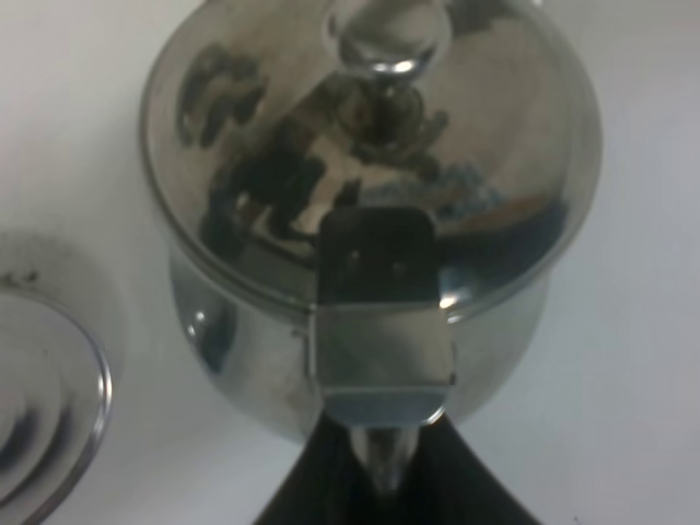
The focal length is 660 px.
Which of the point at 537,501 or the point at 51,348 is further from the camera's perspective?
the point at 537,501

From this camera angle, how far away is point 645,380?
0.309 m

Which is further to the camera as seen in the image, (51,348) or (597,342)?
(597,342)

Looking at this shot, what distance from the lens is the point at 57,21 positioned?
171 millimetres

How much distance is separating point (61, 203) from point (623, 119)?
272 millimetres

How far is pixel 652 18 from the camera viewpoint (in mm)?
343

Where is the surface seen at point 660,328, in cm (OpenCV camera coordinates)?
(14.2, 3.0, 31.0)

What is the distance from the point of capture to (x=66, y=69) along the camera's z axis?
0.581ft

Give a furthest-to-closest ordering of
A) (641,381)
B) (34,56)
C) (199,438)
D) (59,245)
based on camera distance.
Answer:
(641,381), (199,438), (59,245), (34,56)

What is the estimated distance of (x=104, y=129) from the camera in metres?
0.191

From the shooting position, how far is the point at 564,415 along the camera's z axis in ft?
1.066

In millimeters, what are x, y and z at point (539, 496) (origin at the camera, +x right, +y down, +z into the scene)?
(90, 112, 324)

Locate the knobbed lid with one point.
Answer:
[470, 130]

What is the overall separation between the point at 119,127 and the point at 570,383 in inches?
9.44

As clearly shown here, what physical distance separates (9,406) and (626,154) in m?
0.291

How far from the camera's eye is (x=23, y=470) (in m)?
0.210

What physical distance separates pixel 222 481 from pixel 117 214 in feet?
0.432

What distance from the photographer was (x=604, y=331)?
1.061 feet
